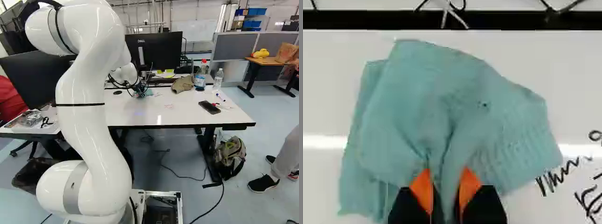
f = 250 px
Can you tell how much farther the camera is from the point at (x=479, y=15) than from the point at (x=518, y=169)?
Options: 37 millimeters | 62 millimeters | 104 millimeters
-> 104 millimeters
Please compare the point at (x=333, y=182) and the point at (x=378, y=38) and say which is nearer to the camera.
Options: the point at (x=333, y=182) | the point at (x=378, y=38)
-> the point at (x=333, y=182)
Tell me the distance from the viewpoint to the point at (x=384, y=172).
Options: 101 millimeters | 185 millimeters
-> 185 millimeters
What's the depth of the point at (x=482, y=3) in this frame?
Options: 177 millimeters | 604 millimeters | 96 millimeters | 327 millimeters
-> 327 millimeters
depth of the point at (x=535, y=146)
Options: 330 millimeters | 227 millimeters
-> 227 millimeters
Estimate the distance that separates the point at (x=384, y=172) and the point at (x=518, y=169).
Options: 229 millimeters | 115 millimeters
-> 115 millimeters
